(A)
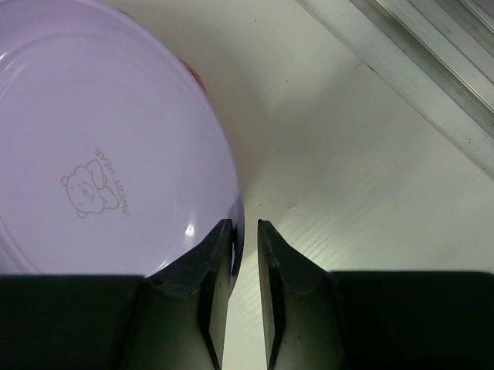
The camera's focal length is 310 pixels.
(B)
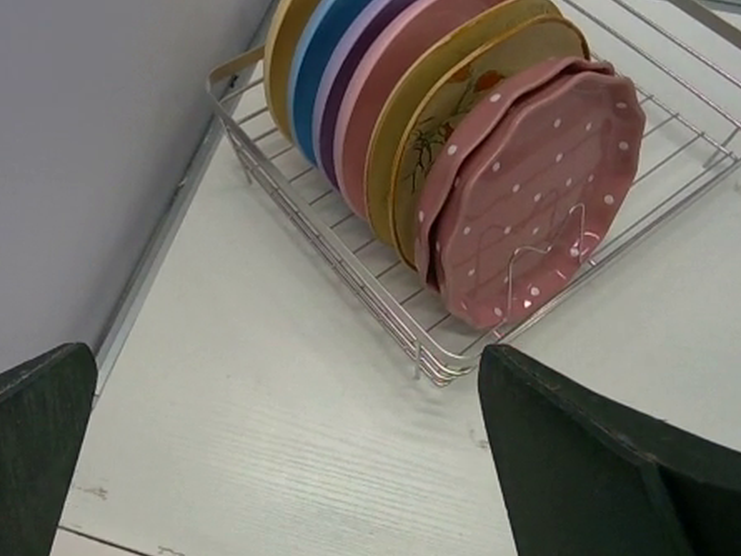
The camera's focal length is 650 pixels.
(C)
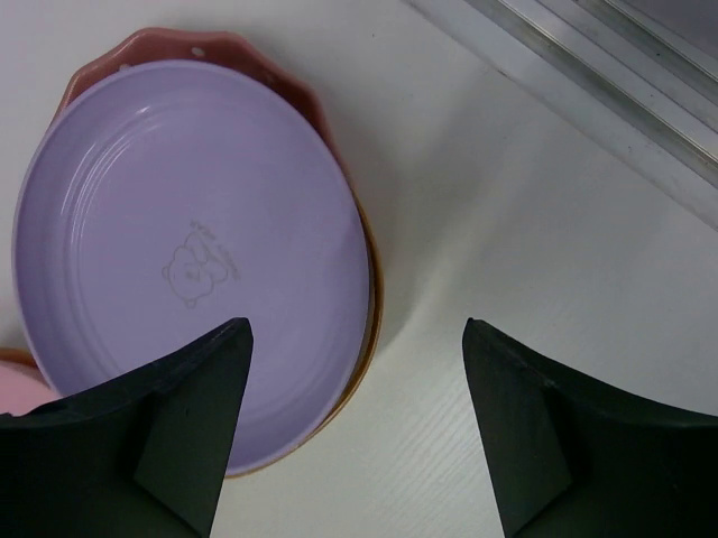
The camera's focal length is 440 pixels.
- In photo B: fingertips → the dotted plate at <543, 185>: 33.9 centimeters
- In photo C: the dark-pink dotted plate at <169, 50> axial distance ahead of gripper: 14.8 centimeters
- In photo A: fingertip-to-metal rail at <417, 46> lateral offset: right 9.0 centimeters
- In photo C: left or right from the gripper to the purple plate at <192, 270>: left
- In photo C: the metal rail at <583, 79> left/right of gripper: right
